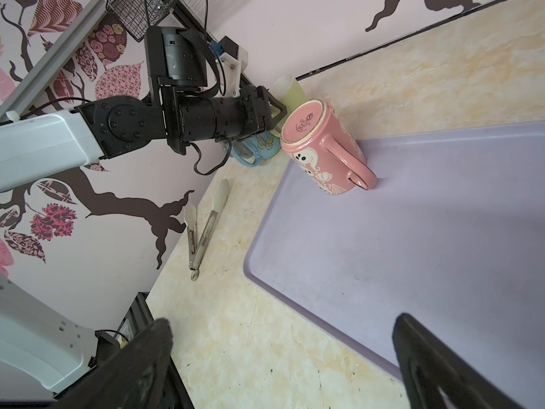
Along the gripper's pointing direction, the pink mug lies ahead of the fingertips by 24 cm.
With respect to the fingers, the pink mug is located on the right.
